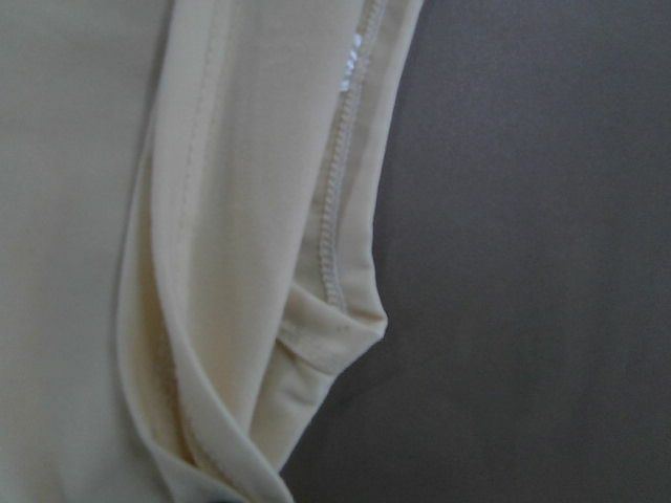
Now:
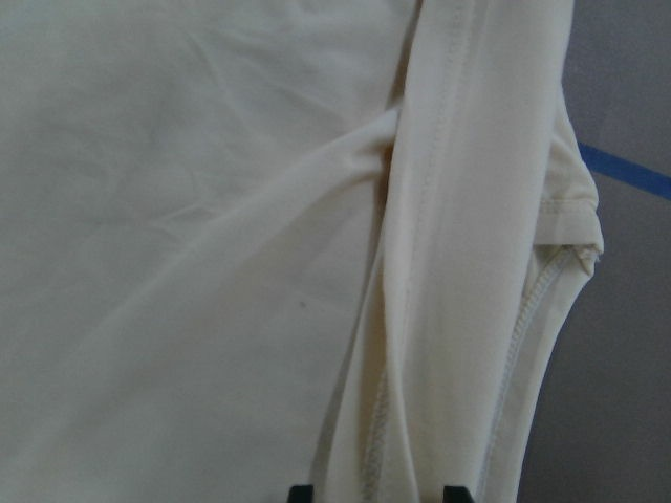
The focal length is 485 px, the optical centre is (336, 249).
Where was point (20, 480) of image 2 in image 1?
out of view
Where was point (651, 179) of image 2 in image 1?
out of view
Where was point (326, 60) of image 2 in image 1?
out of view
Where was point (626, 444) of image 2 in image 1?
[509, 75]
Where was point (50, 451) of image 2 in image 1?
out of view
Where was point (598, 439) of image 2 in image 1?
[478, 69]
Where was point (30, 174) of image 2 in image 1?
out of view
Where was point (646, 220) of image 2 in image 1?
out of view
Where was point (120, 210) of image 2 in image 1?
out of view
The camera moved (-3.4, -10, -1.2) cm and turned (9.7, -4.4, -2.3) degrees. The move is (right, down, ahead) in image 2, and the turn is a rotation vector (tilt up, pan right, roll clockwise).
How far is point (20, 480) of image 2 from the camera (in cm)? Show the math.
Match in image 1: out of view, so can't triangulate
Depth by eye ≈ 15.1 cm
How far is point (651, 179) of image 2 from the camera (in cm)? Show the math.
Match in image 1: out of view, so can't triangulate
Depth by eye ≈ 20.3 cm
